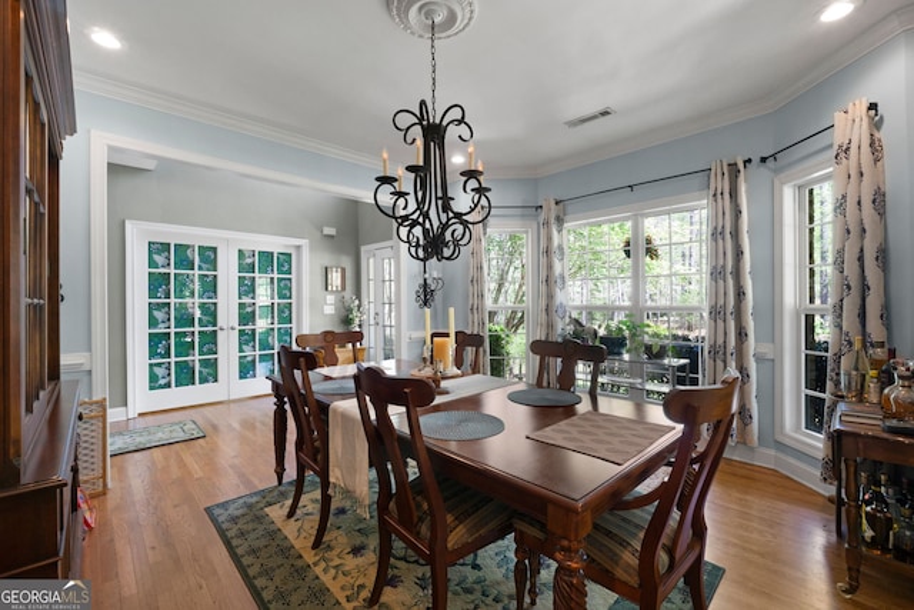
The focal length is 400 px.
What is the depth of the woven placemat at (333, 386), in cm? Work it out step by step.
Edge pixels: (312, 389), (354, 385)
Actual span ≈ 24.5 cm
Span in pixels = √((354 - 312)² + (389 - 385)²) = 42 px
Depth = focal length × actual span / span in pixels = 400 × 24.5 / 42 = 233.3 cm
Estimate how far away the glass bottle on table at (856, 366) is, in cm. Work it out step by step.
Edge pixels: (857, 335), (853, 401)
Actual span ≈ 35.2 cm
Span in pixels = √((857 - 853)² + (401 - 335)²) = 66 px
Depth = focal length × actual span / span in pixels = 400 × 35.2 / 66 = 213.3 cm
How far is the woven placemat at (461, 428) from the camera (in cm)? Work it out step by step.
Edge pixels: (420, 427), (503, 423)
Actual span ≈ 34.2 cm
Span in pixels = √((503 - 420)² + (427 - 423)²) = 83 px
Depth = focal length × actual span / span in pixels = 400 × 34.2 / 83 = 164.8 cm
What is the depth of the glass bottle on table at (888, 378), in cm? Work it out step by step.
Edge pixels: (891, 348), (886, 416)
Actual span ≈ 34.9 cm
Span in pixels = √((891 - 886)² + (416 - 348)²) = 68 px
Depth = focal length × actual span / span in pixels = 400 × 34.9 / 68 = 205.3 cm
